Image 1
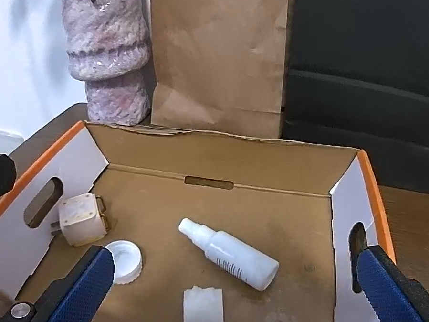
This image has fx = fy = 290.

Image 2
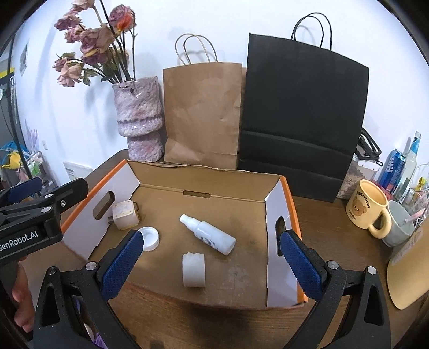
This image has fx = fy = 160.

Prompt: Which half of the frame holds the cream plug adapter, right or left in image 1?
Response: Left.

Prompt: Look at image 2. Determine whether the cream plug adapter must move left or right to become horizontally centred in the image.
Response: Right.

